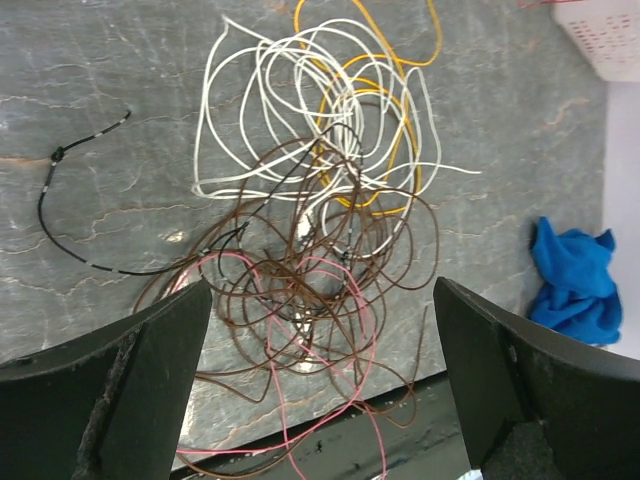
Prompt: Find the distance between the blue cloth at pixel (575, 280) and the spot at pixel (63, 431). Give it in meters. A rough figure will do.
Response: 0.58 m

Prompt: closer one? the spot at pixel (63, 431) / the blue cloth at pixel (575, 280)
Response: the spot at pixel (63, 431)

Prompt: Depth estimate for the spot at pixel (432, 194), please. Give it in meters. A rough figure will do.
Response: 0.37 m

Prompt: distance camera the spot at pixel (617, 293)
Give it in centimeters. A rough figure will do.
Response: 61 cm

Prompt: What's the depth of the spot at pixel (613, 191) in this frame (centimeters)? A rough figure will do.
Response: 65 cm

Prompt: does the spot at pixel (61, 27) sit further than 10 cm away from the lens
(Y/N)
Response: Y

